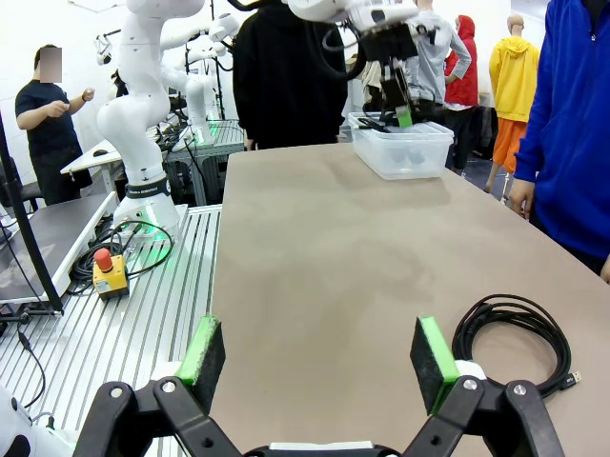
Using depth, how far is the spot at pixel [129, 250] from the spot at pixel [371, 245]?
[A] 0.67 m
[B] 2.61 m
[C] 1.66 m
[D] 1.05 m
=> A
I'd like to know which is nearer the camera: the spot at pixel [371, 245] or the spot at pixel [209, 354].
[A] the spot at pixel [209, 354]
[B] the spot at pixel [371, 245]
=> A
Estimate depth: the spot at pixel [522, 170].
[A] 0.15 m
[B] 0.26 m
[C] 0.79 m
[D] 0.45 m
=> C
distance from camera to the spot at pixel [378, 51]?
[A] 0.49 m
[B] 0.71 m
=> A
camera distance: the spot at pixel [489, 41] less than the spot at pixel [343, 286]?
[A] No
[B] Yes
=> A
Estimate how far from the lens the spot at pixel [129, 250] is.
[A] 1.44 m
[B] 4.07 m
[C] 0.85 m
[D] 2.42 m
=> C
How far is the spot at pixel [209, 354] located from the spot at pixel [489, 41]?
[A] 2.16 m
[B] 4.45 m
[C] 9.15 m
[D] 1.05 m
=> B
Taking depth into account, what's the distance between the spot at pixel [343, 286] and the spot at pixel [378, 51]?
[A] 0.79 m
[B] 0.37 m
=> B
